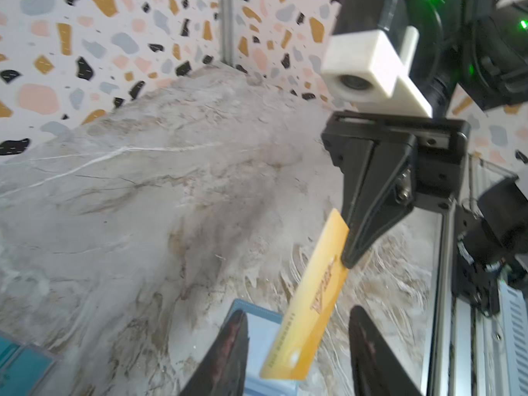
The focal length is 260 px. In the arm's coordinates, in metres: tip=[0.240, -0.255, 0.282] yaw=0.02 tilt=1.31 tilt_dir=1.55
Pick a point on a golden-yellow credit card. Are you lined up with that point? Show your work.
Golden-yellow credit card: pixel (293, 350)
Where the gripper would land if lowered straight down: (277, 373)
Offset right in the picture ≈ 0.008 m
Offset up in the picture ≈ 0.010 m
Picture right, in the arm's axes = (cos(yaw), sin(yaw)) = (cos(0.02), sin(0.02)) = (1.000, 0.020)
Picture up, in the arm's axes = (-sin(yaw), cos(yaw)) = (-0.020, 1.000)
Move = offset right · picture right + offset up · picture up = 0.008 · (1.000, 0.020) + 0.010 · (-0.020, 1.000) = (0.008, 0.010) m
Goal = tip + move = (0.240, -0.255) + (0.008, 0.010) = (0.248, -0.245) m
Distance to move = √(0.008² + 0.010²) = 0.013 m
Lined up (within 0.02 m)? 0.013 < 0.02, so yes
